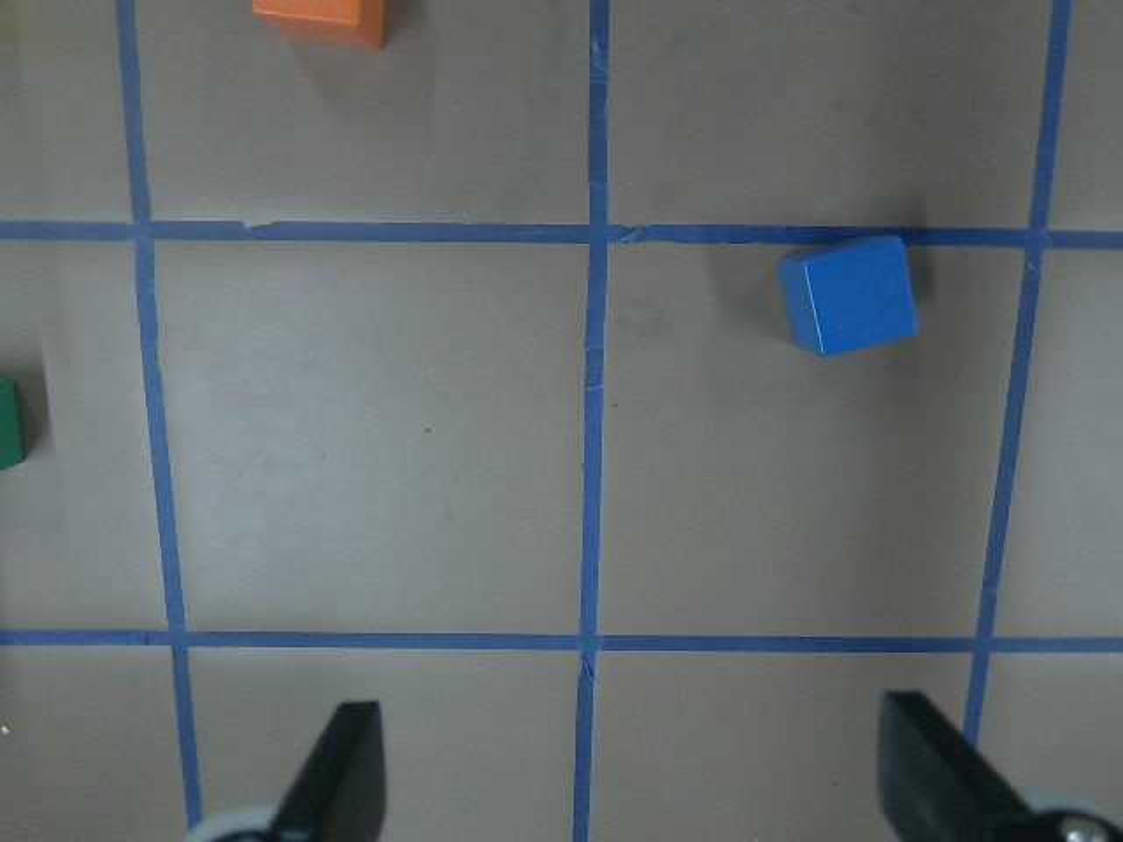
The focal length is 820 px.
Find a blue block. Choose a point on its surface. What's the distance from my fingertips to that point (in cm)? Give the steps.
Where the fingertips would meet: at (625, 714), depth ≈ 16.0 cm
Blue block: at (848, 293), depth ≈ 39.8 cm
Forward = object depth - fingertip depth = 39.8 - 16.0 = 23.8 cm
Right of the fingertips ≈ 12.6 cm
Down from the fingertips ≈ -12.0 cm
Straight-line distance = √(forward² + right² + down²) = √(23.8² + 12.6² + (-12.0)²) = 29.5 cm
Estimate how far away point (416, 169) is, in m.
0.435
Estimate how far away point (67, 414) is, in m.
0.462
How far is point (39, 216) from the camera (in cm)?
43.9
